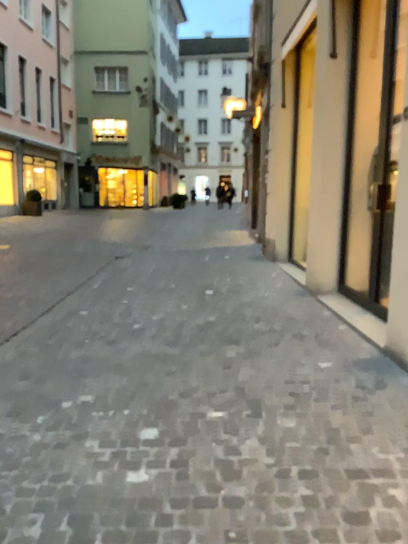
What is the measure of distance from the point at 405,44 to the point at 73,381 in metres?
3.04

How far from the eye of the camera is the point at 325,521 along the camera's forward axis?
2.00 meters

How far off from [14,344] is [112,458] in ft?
7.43

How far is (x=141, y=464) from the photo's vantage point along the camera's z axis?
2445mm

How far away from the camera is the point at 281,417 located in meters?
2.95

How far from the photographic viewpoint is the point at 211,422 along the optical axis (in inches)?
114

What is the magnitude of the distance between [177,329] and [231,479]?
2621mm

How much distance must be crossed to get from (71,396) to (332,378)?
169 cm

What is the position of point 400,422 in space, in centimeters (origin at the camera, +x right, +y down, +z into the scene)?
(104, 80, 287)

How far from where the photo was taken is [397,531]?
1.94m

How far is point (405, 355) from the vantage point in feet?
11.8

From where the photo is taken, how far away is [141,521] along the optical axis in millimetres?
2007

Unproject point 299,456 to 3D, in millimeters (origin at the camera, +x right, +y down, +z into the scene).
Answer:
(442, 854, 2502)

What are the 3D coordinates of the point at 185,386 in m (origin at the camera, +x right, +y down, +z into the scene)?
(-0.12, 0.73, 3.46)

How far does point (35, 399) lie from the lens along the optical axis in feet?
10.7

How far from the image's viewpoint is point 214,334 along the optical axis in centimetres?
469
